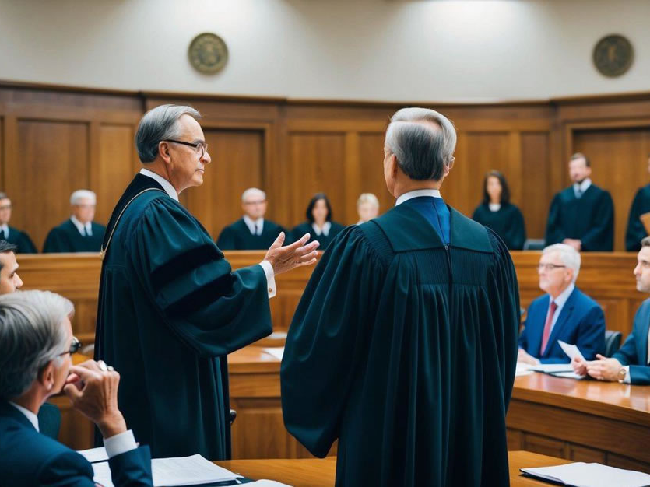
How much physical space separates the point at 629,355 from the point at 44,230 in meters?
7.61

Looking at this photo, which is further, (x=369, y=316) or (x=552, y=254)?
(x=552, y=254)

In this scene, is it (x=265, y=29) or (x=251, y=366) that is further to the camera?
(x=265, y=29)

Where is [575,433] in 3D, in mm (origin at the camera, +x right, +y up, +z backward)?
(1124, -854, -3719)

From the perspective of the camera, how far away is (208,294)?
2710mm

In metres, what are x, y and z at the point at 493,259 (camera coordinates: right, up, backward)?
(0.49, -0.05, -2.42)

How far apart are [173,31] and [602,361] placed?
8.02m

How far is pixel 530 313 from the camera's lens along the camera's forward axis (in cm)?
496

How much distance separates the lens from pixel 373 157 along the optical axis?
37.3 ft

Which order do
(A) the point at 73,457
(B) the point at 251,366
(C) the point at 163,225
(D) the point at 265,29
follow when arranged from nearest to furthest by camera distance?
(A) the point at 73,457 < (C) the point at 163,225 < (B) the point at 251,366 < (D) the point at 265,29

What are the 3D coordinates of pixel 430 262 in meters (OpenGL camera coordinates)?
(0.29, -0.05, -2.31)

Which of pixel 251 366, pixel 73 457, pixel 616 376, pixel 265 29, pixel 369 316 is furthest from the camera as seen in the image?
pixel 265 29

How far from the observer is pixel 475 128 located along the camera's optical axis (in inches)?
445

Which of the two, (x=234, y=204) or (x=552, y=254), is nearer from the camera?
(x=552, y=254)

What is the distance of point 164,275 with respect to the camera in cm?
270

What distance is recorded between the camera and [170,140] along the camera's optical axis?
2940 millimetres

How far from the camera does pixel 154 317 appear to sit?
9.18 ft

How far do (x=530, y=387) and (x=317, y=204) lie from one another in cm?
583

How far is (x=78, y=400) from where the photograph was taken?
1.89 meters

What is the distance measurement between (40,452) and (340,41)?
10.1 metres

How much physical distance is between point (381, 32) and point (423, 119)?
9374mm

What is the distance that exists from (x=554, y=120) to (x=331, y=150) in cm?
304

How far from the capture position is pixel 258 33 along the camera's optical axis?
10.9 metres
